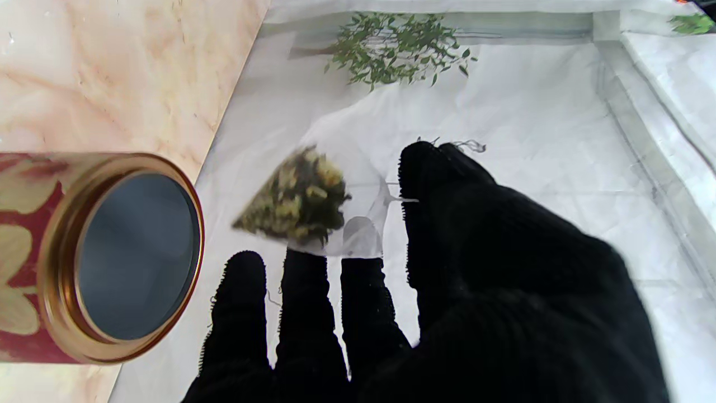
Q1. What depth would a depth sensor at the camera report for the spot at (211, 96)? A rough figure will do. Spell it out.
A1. Fifty-seven centimetres

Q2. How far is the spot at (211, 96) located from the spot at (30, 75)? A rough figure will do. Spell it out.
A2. Thirty-three centimetres

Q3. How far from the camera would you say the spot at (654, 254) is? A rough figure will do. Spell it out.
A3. Forty centimetres

